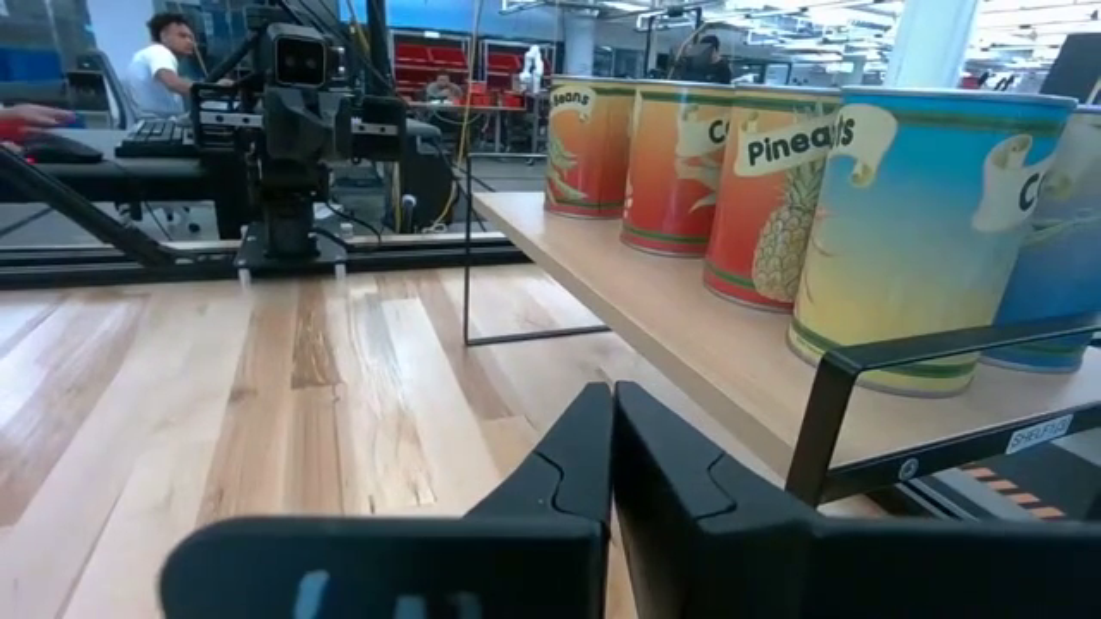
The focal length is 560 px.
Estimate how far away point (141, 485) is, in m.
0.34
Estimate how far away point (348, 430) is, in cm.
41.1
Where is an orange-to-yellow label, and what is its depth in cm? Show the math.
Pixel: (682, 110)
Edges: (667, 251), (686, 84)
Size in pixels = √((686 − 667)² + (251 − 84)²) = 168 px
Real size ≈ 9.6 cm
Depth = focal length × real size ÷ size in pixels = 560 × 9.6 ÷ 168 = 32.0 cm
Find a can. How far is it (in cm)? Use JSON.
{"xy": [938, 160], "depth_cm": 17.3}
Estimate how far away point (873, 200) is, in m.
0.19
